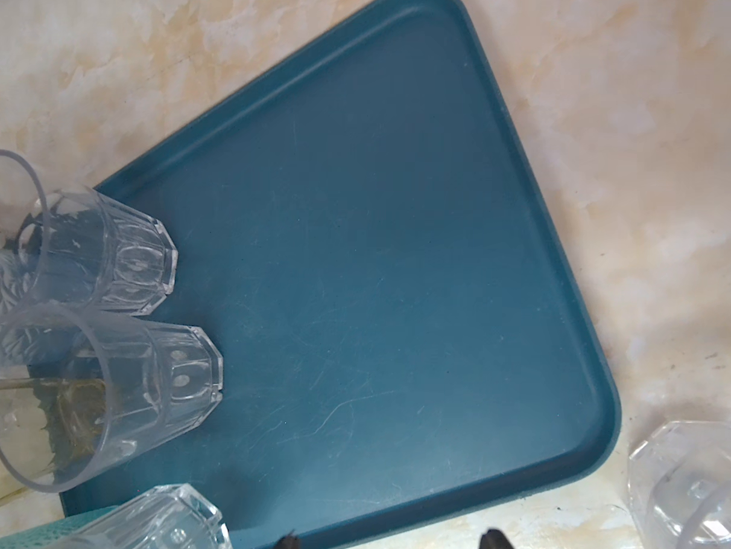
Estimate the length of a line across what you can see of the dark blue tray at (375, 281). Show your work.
Actual size ≈ 28.2 cm
Opposite edges: (209, 110), (374, 536)
Size in pixels = √((374 − 209)² + (536 − 110)²) = 457 px
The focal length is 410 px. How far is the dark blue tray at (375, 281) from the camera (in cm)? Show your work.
Distance = focal length × actual size ÷ size in pixels = 410 × 28.2 ÷ 457 = 25.3 cm
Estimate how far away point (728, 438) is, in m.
0.193
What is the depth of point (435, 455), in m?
0.237
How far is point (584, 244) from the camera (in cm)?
21.9
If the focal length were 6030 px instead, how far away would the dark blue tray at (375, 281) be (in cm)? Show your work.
Distance = focal length × actual size ÷ size in pixels = 6030 × 28.2 ÷ 457 = 372.1 cm
